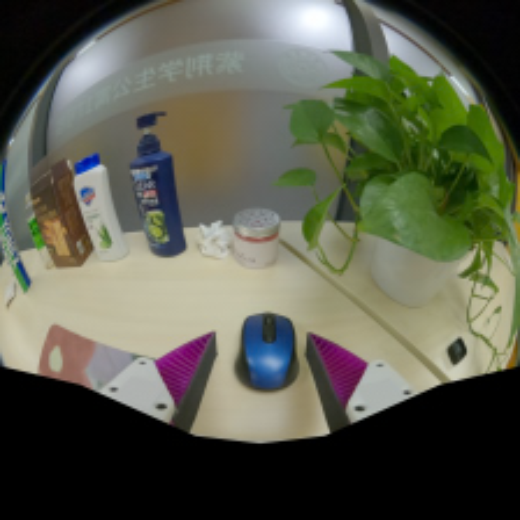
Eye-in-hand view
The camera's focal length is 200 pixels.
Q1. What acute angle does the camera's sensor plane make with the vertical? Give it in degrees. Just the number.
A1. 39

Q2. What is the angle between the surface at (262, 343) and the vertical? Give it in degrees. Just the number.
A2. 81

